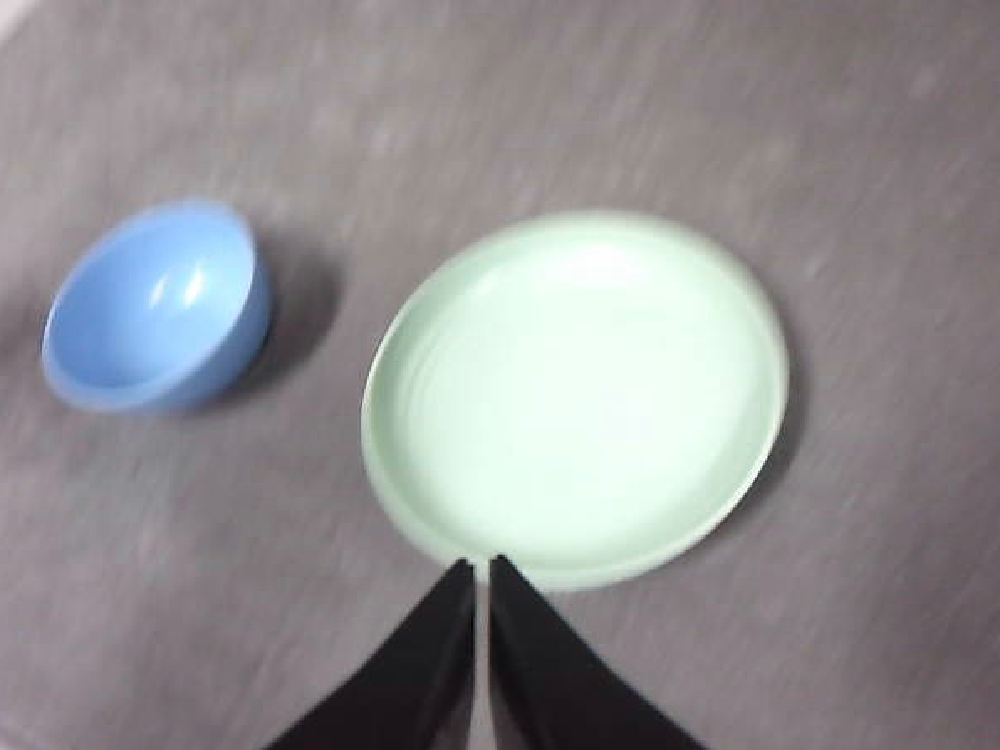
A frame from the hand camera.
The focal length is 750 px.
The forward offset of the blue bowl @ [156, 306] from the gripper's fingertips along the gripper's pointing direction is 37.1 cm.
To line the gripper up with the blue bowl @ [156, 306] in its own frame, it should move 20.6 cm to the left and 4.8 cm down.
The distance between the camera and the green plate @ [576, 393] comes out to 37.9 cm.
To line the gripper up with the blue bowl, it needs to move 20.6 cm to the left.
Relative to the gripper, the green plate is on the right.
